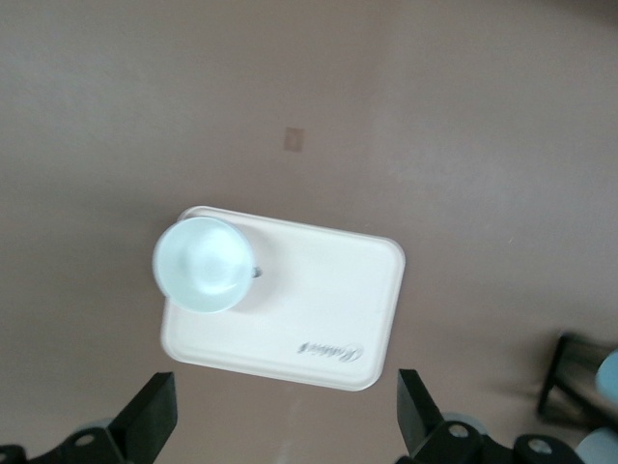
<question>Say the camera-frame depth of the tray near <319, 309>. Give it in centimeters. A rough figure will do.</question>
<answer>52</answer>
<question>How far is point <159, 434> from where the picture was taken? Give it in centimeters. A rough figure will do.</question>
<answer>13</answer>
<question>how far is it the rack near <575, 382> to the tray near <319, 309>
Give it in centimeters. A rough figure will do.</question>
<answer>38</answer>
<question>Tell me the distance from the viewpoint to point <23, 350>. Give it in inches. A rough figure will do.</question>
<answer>21</answer>
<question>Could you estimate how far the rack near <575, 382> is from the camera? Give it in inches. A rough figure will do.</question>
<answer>21</answer>
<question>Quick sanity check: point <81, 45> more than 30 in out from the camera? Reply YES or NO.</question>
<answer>NO</answer>
